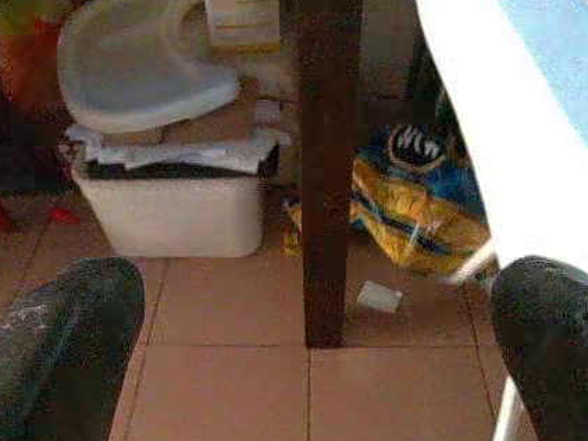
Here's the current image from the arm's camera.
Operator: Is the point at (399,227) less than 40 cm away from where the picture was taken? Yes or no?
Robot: No.
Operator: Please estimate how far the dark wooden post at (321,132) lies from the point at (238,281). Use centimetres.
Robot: 40.7 cm.
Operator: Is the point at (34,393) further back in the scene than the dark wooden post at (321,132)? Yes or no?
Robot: No.
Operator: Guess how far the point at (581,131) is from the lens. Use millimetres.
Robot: 130 mm.
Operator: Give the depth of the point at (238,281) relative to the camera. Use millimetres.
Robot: 951 mm.
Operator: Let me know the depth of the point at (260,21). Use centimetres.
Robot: 98.1 cm.
